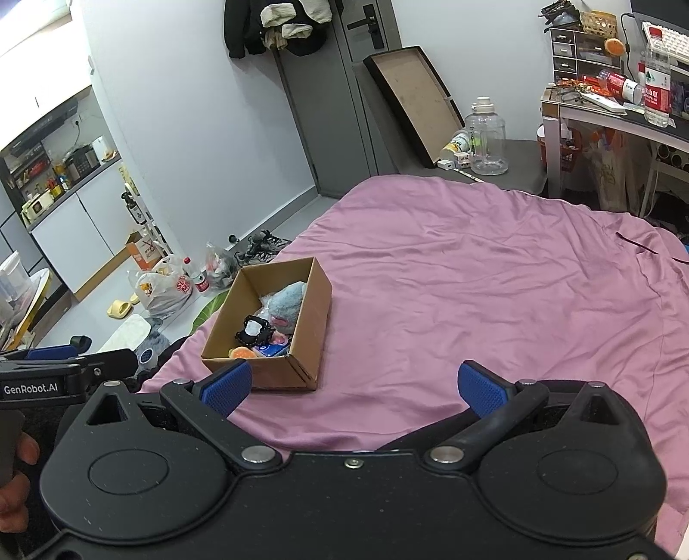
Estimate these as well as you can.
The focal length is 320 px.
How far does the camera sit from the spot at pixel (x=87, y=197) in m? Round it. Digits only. 1.7
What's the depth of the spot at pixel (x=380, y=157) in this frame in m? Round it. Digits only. 1.5
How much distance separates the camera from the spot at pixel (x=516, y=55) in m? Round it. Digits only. 0.8
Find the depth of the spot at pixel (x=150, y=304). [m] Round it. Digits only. 1.3
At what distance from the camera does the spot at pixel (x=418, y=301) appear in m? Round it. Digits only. 0.5
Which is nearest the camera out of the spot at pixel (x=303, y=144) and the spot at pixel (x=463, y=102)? spot at pixel (x=463, y=102)
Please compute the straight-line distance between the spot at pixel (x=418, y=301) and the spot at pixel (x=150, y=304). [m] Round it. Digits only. 1.4
